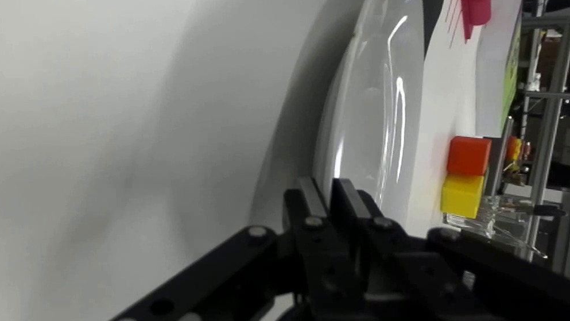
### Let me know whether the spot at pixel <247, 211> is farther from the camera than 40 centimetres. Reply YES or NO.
NO

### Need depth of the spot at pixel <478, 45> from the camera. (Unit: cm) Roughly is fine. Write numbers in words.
Seventy-one centimetres

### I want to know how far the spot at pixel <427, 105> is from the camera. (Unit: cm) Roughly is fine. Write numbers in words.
Forty-six centimetres

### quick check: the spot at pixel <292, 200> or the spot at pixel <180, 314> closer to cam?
The spot at pixel <180, 314>

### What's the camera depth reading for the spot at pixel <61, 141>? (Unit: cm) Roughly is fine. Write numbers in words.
Ten centimetres

